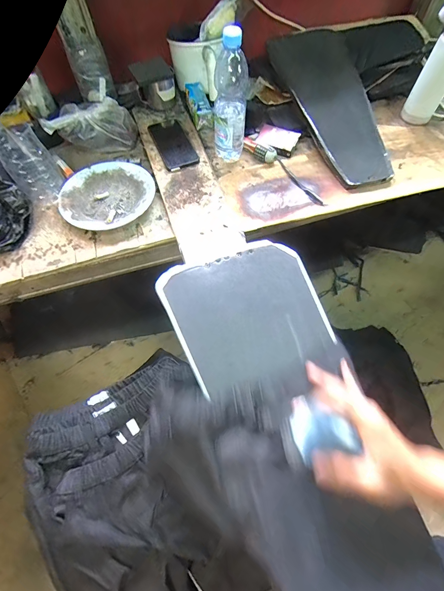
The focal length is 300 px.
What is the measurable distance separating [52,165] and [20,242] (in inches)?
6.78

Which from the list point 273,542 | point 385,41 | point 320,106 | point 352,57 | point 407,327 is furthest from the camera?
point 407,327

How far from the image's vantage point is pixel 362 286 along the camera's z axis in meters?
1.441

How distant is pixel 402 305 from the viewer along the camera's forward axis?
1.398 metres

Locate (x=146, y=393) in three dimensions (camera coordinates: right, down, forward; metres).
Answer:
(-0.158, 0.205, 0.621)

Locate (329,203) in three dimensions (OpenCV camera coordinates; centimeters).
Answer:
(22.7, -19.4, 62.8)

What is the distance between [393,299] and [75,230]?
138.7cm

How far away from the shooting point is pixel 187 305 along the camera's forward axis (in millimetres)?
498

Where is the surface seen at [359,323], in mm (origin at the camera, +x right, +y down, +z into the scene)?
(623, 128, 1345)

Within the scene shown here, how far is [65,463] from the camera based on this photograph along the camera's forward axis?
58.2 centimetres

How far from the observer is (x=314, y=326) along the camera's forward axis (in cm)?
47.9

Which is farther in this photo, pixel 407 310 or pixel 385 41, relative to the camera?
pixel 407 310

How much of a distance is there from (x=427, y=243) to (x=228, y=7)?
1.394 meters

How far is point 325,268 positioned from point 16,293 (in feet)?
4.061

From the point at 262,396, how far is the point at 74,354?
3.629ft

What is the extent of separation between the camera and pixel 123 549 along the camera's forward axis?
0.555m

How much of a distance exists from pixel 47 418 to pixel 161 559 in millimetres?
348

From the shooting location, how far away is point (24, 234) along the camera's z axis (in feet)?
1.951

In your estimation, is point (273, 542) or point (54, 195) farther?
point (54, 195)

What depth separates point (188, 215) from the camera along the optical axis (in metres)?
0.602

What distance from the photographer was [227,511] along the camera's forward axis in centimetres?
37.2

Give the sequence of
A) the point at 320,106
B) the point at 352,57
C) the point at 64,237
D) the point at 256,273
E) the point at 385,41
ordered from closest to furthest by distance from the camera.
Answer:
the point at 256,273 < the point at 64,237 < the point at 320,106 < the point at 352,57 < the point at 385,41

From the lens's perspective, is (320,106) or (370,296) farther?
(370,296)
